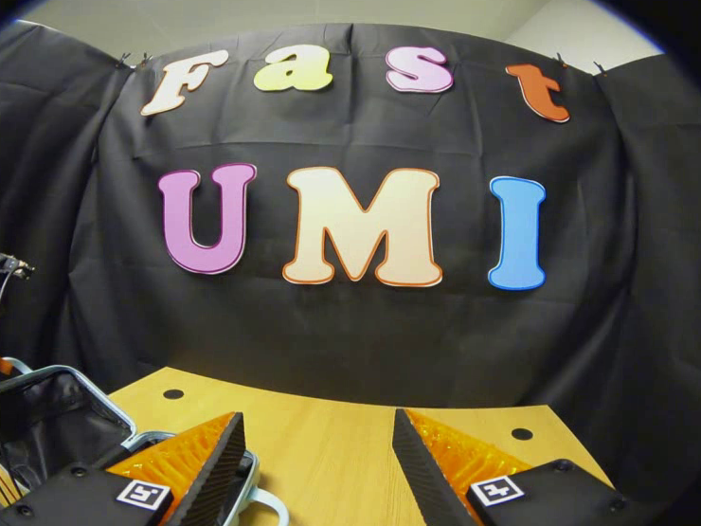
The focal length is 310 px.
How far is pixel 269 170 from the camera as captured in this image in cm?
76.5

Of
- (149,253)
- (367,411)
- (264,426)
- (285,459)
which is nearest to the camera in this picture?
(285,459)

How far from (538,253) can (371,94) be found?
26.82 inches

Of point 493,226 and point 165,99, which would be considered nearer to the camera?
point 493,226

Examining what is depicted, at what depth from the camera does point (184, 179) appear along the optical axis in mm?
777

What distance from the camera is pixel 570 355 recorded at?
26.36 inches

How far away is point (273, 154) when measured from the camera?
0.766 metres

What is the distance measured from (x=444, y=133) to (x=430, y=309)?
543 mm

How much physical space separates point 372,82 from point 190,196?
66.7 cm

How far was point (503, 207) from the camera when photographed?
28.07 inches

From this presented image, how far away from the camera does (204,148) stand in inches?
30.76

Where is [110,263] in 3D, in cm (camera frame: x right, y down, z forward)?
(-81.2, -2.0, 80.4)

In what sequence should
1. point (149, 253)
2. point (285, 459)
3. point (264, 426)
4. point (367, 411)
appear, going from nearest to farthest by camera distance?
1. point (285, 459)
2. point (264, 426)
3. point (367, 411)
4. point (149, 253)

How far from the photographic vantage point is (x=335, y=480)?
1.337ft

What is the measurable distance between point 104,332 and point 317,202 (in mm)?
906

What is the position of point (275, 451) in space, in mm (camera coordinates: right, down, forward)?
(-141, 421, 482)

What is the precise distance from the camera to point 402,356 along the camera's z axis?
73.4cm

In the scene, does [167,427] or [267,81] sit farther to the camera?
[267,81]

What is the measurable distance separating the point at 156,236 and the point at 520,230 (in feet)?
3.373

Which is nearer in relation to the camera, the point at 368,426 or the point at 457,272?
the point at 368,426

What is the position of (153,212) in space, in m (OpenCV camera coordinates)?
(-0.597, -0.193, 0.790)

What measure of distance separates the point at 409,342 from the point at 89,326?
3.693 feet

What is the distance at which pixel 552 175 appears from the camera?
27.25 inches
